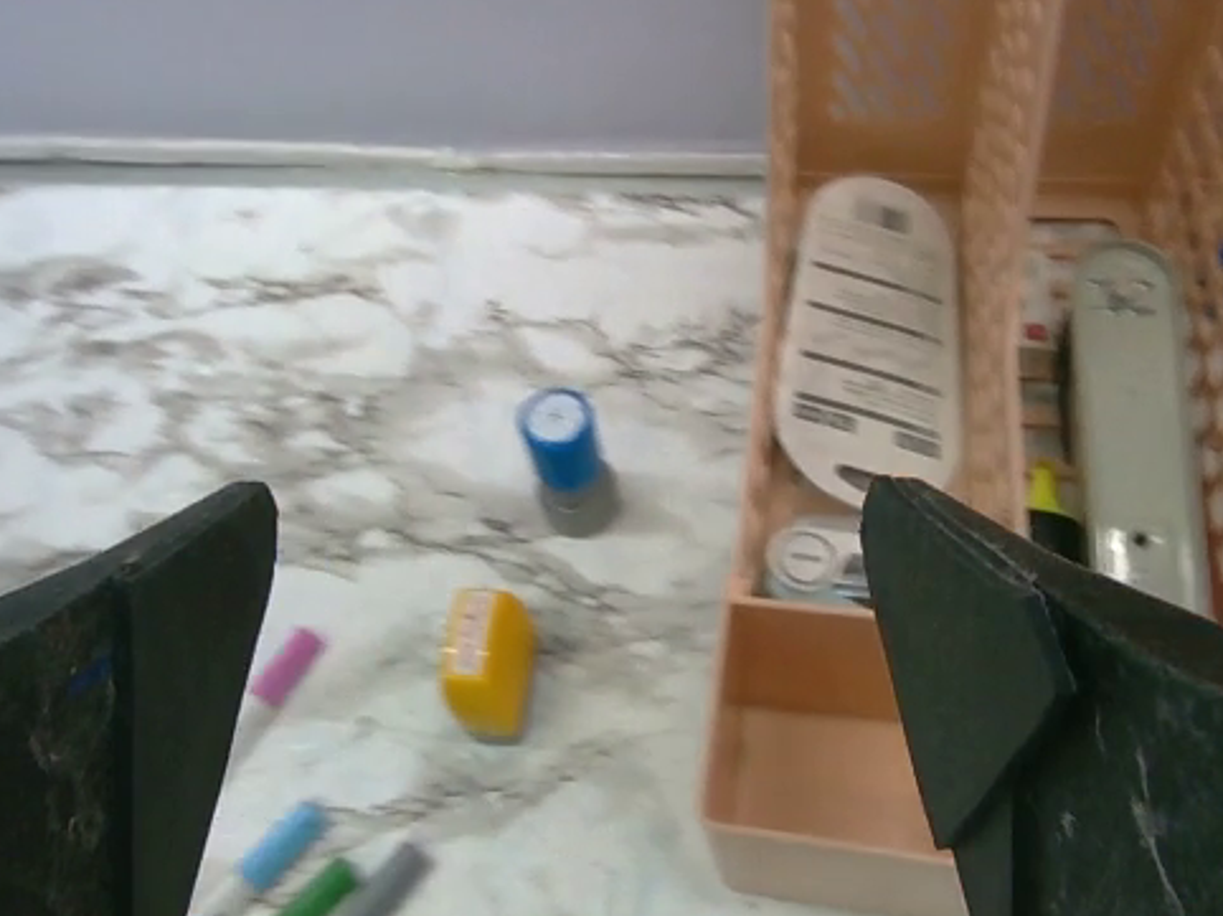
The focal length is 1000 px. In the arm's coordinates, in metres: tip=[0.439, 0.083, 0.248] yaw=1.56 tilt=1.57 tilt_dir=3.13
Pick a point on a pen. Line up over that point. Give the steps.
Pen: at (262, 866)
Where the gripper would land: (698, 871)
Error right in the picture ≈ -0.149 m
Error up in the picture ≈ 0.006 m
Picture right, in the arm's axes = (cos(yaw), sin(yaw)) = (cos(1.56), sin(1.56)) = (0.011, 1.000)
Picture up, in the arm's axes = (-sin(yaw), cos(yaw)) = (-1.000, 0.011)
Move = error right * picture right + error up * picture up = -0.149 * (0.011, 1.000) + 0.006 * (-1.000, 0.011) = (-0.008, -0.149) m
Target = tip + move = (0.439, 0.083) + (-0.008, -0.149) = (0.431, -0.066) m
Length of the move = sqrt((-0.008)^2 + (-0.149)^2) = 0.149 m
Already lined up (within 0.02 m)? 0.149 >= 0.02, so no
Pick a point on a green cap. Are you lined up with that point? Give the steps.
Green cap: at (323, 891)
Where the gripper would land: (698, 871)
Error right in the picture ≈ -0.126 m
Error up in the picture ≈ -0.002 m
Picture right, in the arm's axes = (cos(yaw), sin(yaw)) = (cos(1.56), sin(1.56)) = (0.011, 1.000)
Picture up, in the arm's axes = (-sin(yaw), cos(yaw)) = (-1.000, 0.011)
Move = error right * picture right + error up * picture up = -0.126 * (0.011, 1.000) + (-0.002) * (-1.000, 0.011) = (0.001, -0.126) m
Target = tip + move = (0.439, 0.083) + (0.001, -0.126) = (0.440, -0.043) m
Length of the move = sqrt(0.001^2 + (-0.126)^2) = 0.126 m
Lined up (within 0.02 m)? 0.126 >= 0.02, so no
